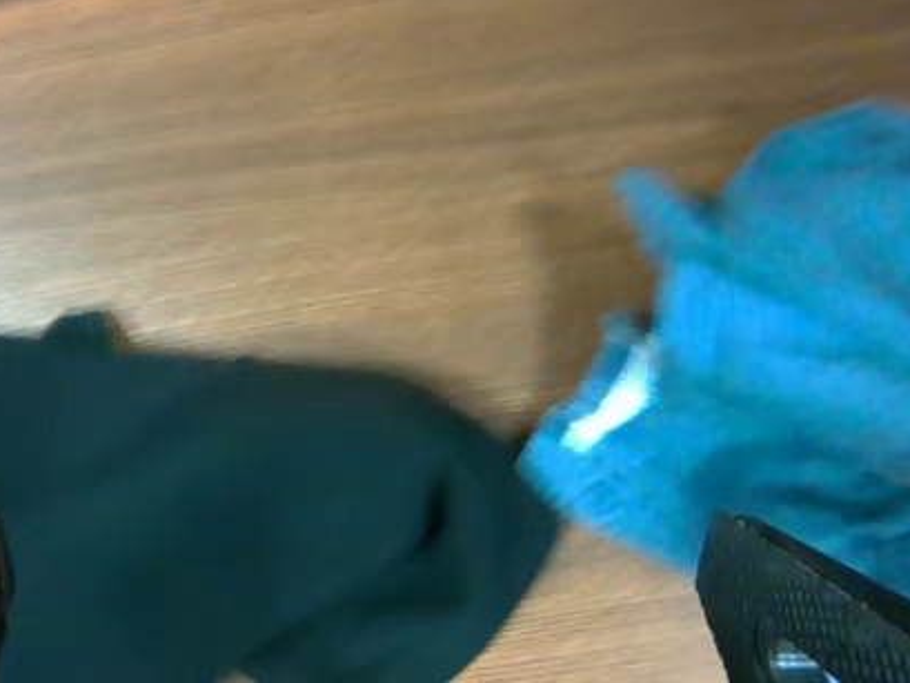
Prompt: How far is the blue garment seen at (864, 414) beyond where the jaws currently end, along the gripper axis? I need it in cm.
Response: 9.3 cm

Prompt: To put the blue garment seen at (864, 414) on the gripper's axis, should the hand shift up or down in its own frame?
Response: Down

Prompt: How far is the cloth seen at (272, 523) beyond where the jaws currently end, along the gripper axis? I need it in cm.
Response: 13.2 cm

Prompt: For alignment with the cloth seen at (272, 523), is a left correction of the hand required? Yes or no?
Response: Yes

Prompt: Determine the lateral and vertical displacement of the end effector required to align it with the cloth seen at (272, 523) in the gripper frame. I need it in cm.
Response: Left 3.7 cm, then down 12.0 cm

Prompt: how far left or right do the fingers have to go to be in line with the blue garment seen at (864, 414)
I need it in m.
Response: Right 0.135 m

